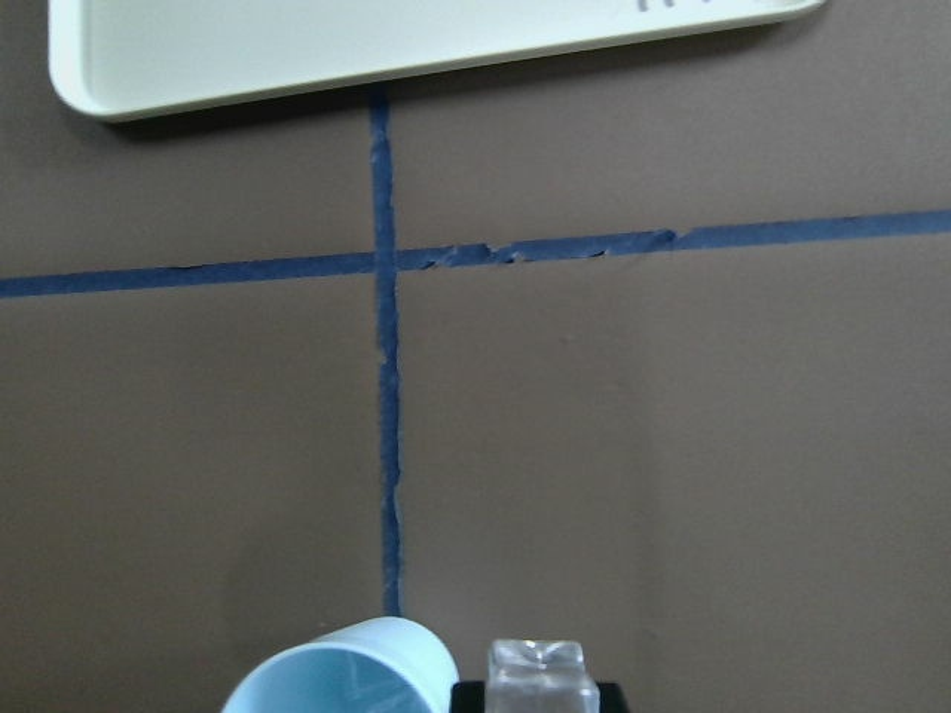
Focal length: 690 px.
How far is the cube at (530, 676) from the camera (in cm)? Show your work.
Actual span ~ 2.2 cm
Edges: (488, 676), (590, 676)
Span in pixels = 590 - 488 = 102 px
Depth = focal length * actual span / span in pixels = 690 * 2.2 / 102 = 14.9 cm
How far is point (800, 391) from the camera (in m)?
0.288
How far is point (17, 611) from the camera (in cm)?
31.3
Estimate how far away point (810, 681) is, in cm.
27.2
